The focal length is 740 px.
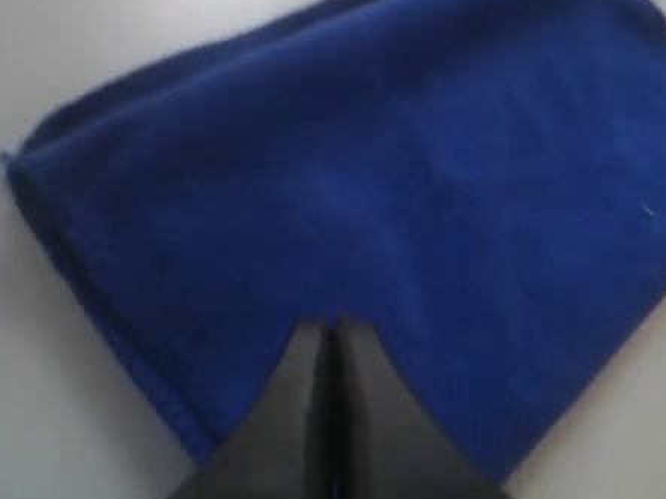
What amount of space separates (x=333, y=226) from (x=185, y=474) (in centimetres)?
8.8

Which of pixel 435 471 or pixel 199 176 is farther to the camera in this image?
pixel 199 176

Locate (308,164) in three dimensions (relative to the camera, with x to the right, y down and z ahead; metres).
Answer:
(-0.008, -0.030, 0.258)

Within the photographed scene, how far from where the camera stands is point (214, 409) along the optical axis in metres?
0.21

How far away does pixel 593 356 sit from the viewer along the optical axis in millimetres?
265

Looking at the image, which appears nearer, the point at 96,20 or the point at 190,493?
the point at 190,493

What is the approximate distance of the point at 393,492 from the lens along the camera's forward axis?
7.3 cm

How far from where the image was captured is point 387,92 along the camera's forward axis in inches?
11.06

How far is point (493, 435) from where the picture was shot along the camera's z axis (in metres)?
0.24

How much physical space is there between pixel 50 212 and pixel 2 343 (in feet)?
0.13

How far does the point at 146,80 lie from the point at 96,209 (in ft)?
0.18

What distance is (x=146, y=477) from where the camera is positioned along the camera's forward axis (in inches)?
8.47

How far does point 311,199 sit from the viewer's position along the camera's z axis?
0.824ft

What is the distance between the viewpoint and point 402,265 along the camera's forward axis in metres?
0.25

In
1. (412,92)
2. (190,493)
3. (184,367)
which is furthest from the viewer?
(412,92)

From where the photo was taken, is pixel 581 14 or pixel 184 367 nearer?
pixel 184 367

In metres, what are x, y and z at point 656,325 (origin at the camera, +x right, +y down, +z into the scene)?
(0.123, 0.028, 0.291)

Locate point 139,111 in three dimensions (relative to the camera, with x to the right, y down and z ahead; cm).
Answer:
(-6.4, -4.5, 23.9)

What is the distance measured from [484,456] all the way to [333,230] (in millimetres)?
84

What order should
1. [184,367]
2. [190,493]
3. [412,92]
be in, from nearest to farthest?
1. [190,493]
2. [184,367]
3. [412,92]

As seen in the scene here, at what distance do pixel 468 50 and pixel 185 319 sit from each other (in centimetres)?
16.6

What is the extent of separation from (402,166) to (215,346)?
97 millimetres

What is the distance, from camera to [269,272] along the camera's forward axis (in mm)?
235
